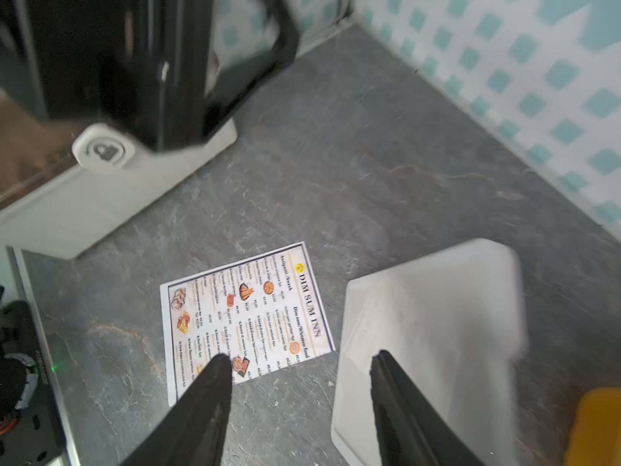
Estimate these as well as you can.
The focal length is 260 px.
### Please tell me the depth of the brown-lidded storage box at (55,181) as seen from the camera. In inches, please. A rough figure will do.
10 inches

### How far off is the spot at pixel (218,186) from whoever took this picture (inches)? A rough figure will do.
16 inches

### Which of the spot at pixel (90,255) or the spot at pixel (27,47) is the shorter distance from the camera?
the spot at pixel (27,47)

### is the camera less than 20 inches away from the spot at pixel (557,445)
yes

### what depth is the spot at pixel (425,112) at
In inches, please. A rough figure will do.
18 inches

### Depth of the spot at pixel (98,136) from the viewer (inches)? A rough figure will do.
10 inches

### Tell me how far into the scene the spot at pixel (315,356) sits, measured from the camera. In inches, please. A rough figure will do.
13 inches

